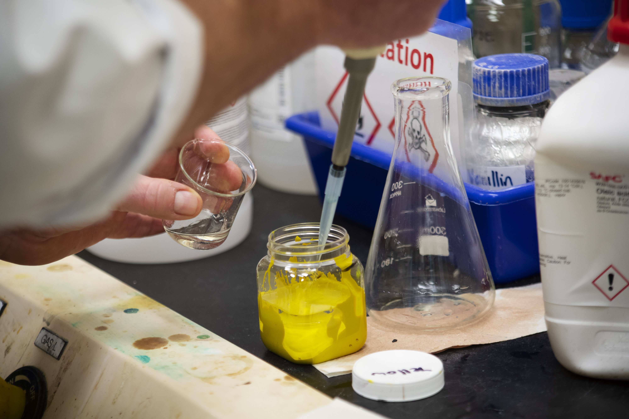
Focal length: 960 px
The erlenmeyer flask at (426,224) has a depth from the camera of 27 inches.
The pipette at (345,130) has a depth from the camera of 23 inches.
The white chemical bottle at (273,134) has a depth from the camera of 36 inches.
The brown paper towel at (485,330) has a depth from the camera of 26 inches.
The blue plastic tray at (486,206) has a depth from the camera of 27 inches.
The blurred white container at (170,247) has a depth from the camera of 32 inches.
